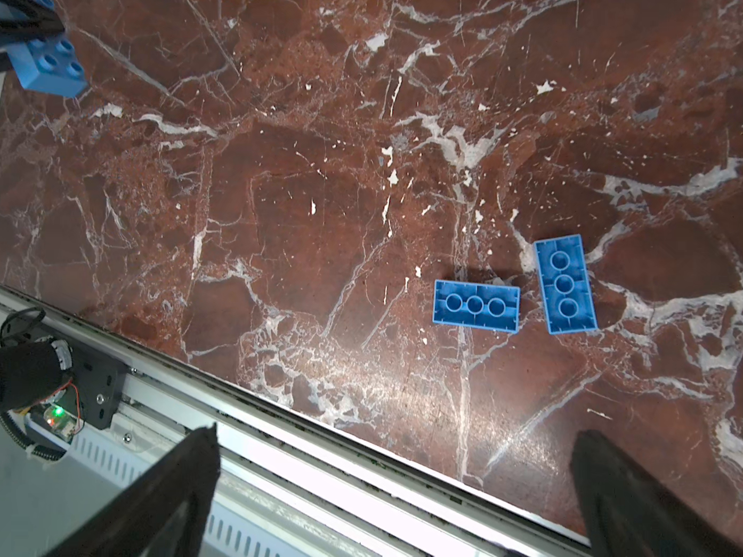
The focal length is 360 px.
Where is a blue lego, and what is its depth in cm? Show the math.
Location: (558, 253)
Edges: (541, 289), (588, 281)
Apparent size = sqrt((588 - 541)^2 + (289 - 281)^2) = 48 px
Real size ≈ 3.3 cm
Distance from the camera = focal length * real size / apparent size = 360 * 3.3 / 48 = 24.8 cm
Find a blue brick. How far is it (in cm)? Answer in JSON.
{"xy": [49, 71], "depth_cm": 24.6}
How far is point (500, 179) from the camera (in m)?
0.299
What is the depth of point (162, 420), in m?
0.386
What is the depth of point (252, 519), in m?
0.341
